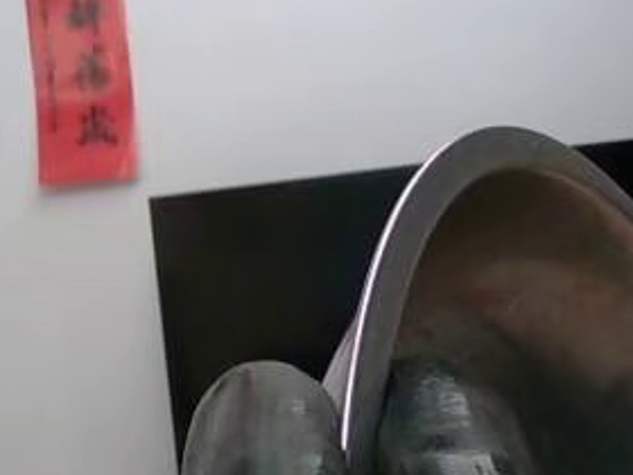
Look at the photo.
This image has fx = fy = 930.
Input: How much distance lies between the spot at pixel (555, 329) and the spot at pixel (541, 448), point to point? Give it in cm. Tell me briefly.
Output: Roughly 2.7 cm in a straight line.
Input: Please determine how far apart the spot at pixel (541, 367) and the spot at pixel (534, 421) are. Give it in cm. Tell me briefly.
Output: 1.2 cm
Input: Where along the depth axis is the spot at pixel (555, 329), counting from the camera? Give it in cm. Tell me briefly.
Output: About 20.0 cm.
